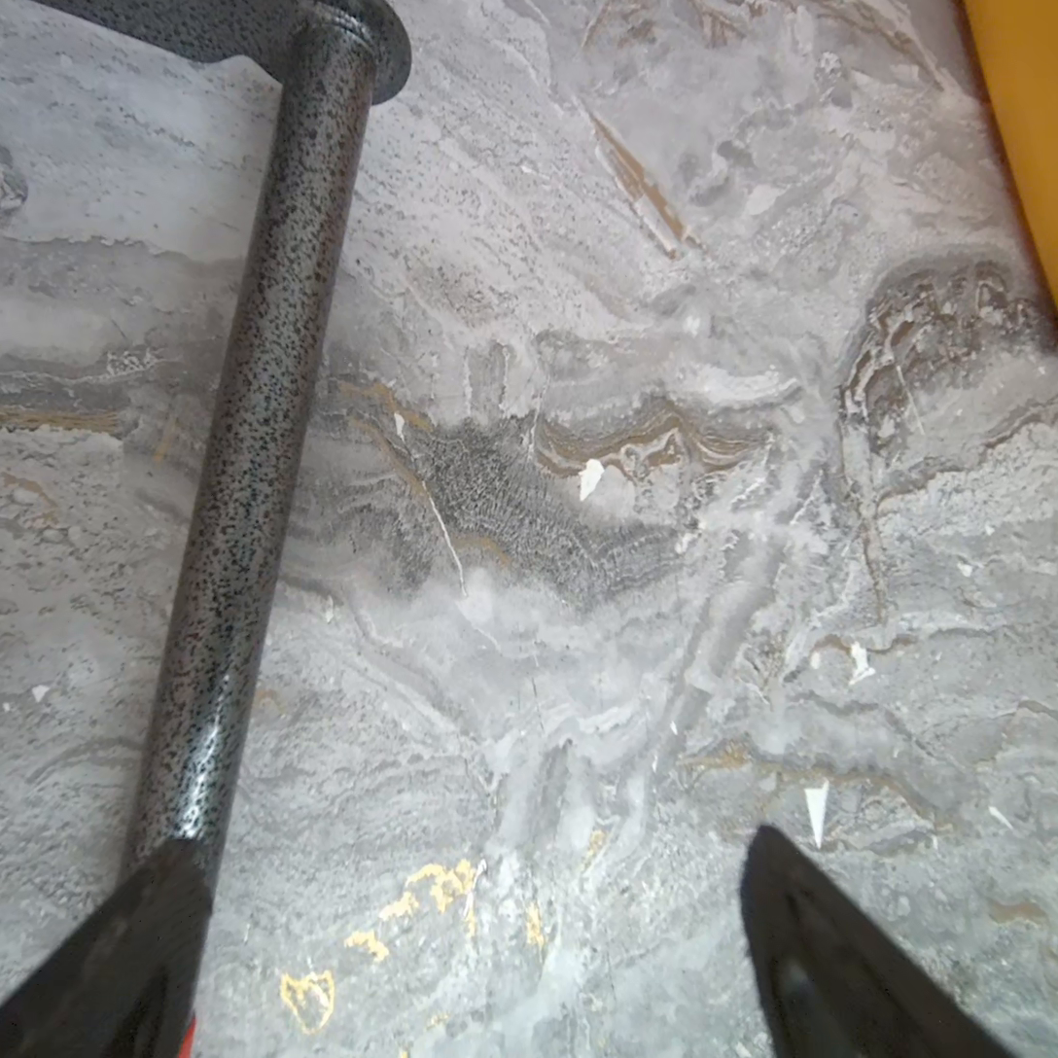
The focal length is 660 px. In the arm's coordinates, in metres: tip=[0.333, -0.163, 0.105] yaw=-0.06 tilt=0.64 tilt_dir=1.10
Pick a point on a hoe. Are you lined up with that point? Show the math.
Hoe: pixel (251, 417)
Spot straight below the gripper: (380, 719)
Gap right in the image ~ -0.035 m
Gap up in the image ~ 0.071 m
Image right, in the arm's axes = (cos(yaw), sin(yaw)) = (cos(-0.06), sin(-0.06)) = (0.998, -0.060)
Image up, in the arm's axes = (-sin(yaw), cos(yaw)) = (0.060, 0.998)
Move = gap right * image right + gap up * image up = -0.035 * (0.998, -0.060) + 0.071 * (0.060, 0.998) = (-0.031, 0.073) m
Target = tip + move = (0.333, -0.163) + (-0.031, 0.073) = (0.302, -0.090) m
Distance to move = sqrt((-0.031)**2 + 0.073**2) = 0.079 m
Lined up (within 0.02 m)? 0.079 >= 0.02, so no
